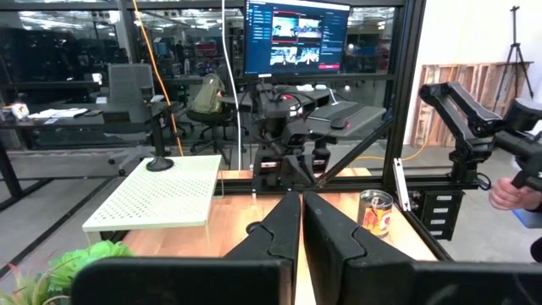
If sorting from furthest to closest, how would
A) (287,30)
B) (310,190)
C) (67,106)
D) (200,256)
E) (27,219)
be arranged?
(67,106), (27,219), (287,30), (310,190), (200,256)

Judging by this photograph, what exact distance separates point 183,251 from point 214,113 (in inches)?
100.74

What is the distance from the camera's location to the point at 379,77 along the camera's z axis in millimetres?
3491

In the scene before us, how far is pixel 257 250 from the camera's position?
2.39 inches

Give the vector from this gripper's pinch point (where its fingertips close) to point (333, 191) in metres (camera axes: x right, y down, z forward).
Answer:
(0.172, 0.093, 0.731)

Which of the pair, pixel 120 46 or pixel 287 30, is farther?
pixel 120 46

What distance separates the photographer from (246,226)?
2.273 feet

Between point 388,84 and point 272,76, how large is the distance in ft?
8.784

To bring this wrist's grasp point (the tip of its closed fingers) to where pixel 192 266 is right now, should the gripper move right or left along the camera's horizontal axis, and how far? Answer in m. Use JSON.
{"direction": "left", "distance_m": 0.020}

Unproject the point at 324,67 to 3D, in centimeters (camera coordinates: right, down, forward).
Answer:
(28.6, -49.3, 153.4)

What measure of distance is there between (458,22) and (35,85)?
5.023 metres

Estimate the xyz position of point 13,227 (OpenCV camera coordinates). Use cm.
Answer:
(-199.3, 55.1, 207.8)

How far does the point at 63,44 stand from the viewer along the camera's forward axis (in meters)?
3.331

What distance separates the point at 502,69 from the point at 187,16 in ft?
12.349

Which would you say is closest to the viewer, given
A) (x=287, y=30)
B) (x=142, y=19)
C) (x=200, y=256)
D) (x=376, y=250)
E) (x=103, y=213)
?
(x=376, y=250)

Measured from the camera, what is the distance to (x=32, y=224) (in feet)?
6.887

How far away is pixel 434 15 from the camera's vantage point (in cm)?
297.0

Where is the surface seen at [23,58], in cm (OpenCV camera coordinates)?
(-304.2, -117.2, 330.0)

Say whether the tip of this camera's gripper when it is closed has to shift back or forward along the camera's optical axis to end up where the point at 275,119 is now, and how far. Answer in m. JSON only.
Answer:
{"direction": "forward", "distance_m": 0.538}

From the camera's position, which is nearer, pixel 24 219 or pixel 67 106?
pixel 24 219

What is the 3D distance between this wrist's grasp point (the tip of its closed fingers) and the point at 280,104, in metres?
0.557

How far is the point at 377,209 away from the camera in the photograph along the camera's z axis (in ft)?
2.010

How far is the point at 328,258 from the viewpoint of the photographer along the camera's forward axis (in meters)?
0.071

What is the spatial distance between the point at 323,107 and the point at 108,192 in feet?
7.095

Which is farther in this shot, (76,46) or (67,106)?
(76,46)

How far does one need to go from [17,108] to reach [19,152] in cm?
200.6

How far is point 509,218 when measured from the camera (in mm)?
2078
